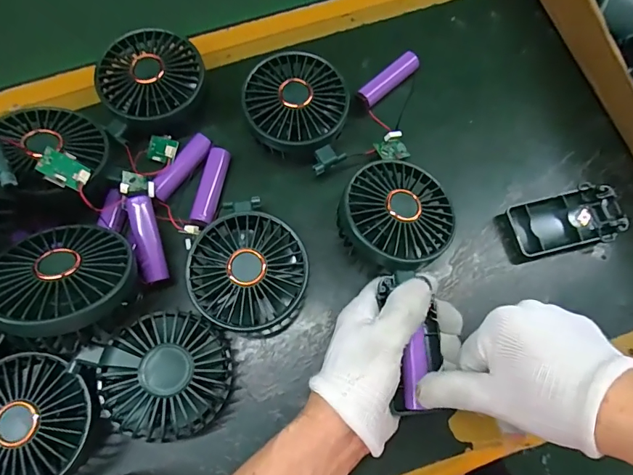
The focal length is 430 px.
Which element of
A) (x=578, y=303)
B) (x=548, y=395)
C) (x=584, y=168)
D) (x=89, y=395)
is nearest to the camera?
(x=548, y=395)

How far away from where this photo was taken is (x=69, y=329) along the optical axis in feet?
0.837

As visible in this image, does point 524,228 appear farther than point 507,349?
Yes

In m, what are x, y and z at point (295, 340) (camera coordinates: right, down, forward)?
(-0.017, 0.080, 0.337)

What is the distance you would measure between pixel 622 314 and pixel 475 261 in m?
0.123

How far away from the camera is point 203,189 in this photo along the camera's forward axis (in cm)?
35.8

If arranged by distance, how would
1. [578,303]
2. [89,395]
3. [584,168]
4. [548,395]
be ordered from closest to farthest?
[548,395]
[89,395]
[578,303]
[584,168]

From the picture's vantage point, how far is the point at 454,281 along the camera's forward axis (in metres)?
0.356

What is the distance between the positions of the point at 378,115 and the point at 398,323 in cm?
20.5

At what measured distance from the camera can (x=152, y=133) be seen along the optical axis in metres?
0.367

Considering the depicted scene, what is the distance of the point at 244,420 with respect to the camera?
322 mm

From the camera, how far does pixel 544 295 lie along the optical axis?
1.166ft

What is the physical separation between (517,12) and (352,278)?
1.059 feet

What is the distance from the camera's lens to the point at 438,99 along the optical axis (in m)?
0.408

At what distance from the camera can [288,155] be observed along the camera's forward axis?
36.1cm

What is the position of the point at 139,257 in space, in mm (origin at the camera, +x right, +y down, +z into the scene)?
(-134, 15, 325)

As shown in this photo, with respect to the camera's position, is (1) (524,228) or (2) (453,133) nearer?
(1) (524,228)

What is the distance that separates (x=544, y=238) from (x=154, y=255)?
0.314 meters

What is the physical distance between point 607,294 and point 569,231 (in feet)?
0.195

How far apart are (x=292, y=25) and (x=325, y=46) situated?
4.1cm

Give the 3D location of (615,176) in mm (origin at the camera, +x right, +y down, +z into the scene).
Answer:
(267, -54, 386)

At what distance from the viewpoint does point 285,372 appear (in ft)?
1.070

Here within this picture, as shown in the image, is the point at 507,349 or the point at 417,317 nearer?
the point at 507,349
